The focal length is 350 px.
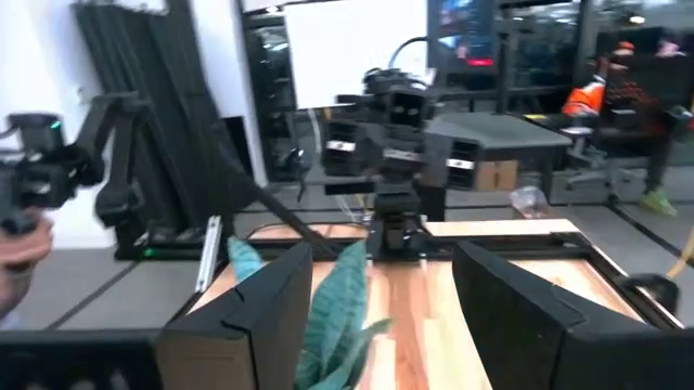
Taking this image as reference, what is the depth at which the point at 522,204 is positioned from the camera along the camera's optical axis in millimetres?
2412

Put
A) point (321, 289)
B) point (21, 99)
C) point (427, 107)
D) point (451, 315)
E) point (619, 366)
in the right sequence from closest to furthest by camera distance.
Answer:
point (619, 366) → point (321, 289) → point (427, 107) → point (451, 315) → point (21, 99)

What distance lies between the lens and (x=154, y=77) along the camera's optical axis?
8.107ft

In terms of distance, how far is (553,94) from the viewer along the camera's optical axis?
3319 mm

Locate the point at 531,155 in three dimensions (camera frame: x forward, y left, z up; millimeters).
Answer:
(988, -500, 111)

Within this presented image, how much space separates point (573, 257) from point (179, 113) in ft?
9.050

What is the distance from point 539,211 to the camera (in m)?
2.272

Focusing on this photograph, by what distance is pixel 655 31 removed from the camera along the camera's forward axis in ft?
9.941

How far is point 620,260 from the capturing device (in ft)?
6.705

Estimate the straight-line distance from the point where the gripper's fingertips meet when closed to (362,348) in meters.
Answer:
0.190

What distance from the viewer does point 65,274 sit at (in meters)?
2.287

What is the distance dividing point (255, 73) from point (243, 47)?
0.255 m

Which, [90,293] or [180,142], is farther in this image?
[180,142]

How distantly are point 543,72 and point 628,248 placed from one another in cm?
188.6

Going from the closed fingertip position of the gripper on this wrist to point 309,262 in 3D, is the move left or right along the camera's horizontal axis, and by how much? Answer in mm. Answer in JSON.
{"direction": "left", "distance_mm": 23}

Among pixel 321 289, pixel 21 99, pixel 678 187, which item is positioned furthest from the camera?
pixel 678 187

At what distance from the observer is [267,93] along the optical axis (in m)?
3.535

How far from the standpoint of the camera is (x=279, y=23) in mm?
3292

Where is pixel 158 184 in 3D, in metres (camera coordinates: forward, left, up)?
(2.620, 1.463, 0.075)

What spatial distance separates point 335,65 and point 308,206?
119.6 centimetres

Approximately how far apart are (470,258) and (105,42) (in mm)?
2969

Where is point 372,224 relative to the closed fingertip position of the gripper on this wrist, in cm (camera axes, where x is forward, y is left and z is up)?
(66.9, -2.9, -4.8)

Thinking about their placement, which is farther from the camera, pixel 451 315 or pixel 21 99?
pixel 21 99

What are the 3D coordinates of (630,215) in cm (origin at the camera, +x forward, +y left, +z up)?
(257.7, -204.0, -15.1)

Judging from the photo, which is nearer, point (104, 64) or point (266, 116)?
point (104, 64)

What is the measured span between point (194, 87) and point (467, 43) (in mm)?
803

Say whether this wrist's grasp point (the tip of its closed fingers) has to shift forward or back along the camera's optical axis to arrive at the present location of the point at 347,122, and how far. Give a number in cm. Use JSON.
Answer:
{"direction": "forward", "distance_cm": 29.8}
